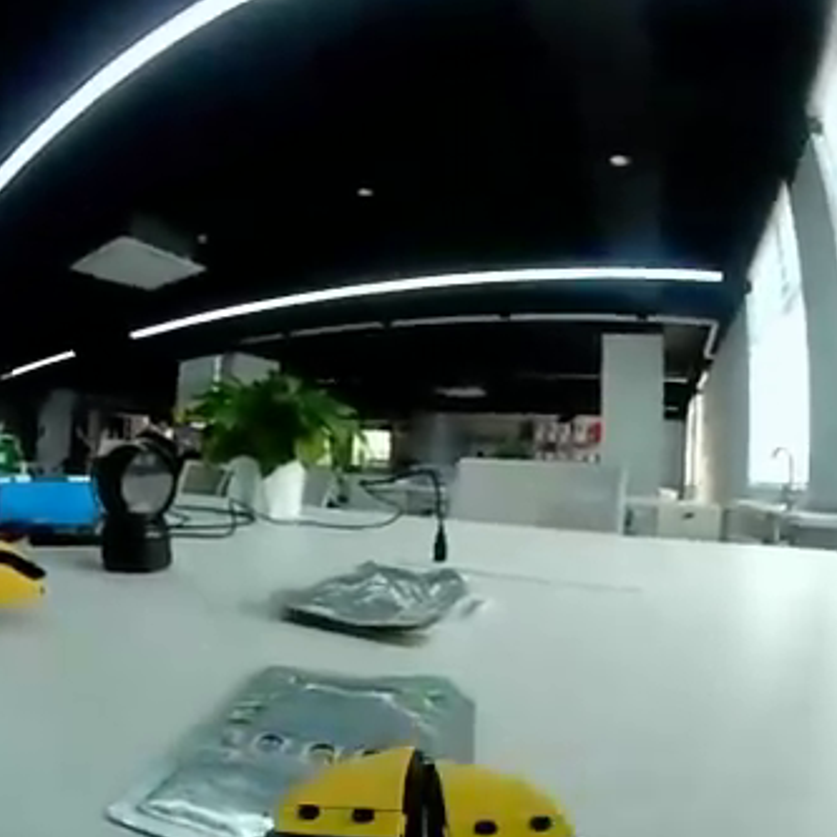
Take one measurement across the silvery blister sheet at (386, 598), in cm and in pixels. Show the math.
Physical span ≈ 15.3 cm
Edge pixels: (285, 598), (471, 598)
Span in the image = 471 − 285 = 186 px
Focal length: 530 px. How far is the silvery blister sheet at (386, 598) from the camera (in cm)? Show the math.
Distance from the camera = focal length × physical span / span in the image = 530 × 15.3 / 186 = 43.6 cm
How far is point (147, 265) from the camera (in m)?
3.509
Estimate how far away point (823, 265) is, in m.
1.849
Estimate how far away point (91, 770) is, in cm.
15.2
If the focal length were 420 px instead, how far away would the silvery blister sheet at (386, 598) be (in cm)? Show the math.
Distance from the camera = focal length × physical span / span in the image = 420 × 15.3 / 186 = 34.5 cm
